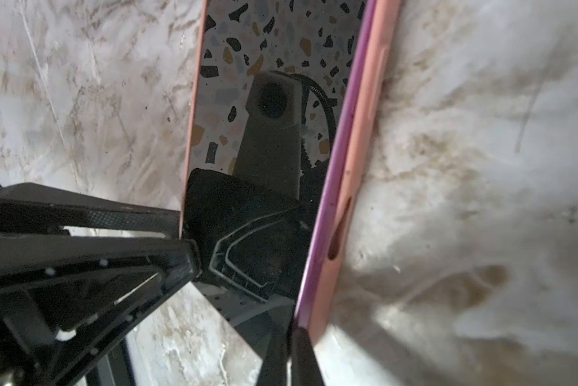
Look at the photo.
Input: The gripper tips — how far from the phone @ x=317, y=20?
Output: 0.095 metres
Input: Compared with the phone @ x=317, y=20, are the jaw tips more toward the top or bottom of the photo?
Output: bottom
